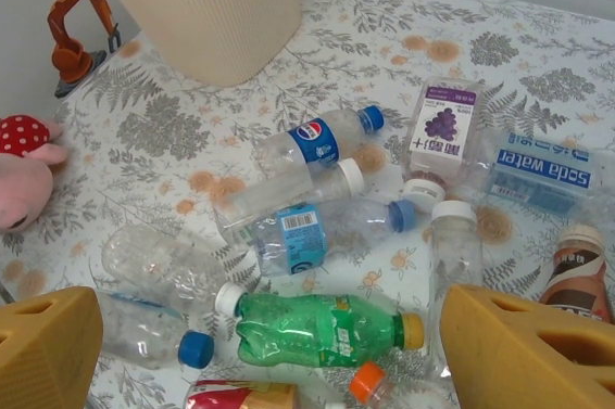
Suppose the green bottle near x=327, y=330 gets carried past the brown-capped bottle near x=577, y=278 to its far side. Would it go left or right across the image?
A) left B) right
B
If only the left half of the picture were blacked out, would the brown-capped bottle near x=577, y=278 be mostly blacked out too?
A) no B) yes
A
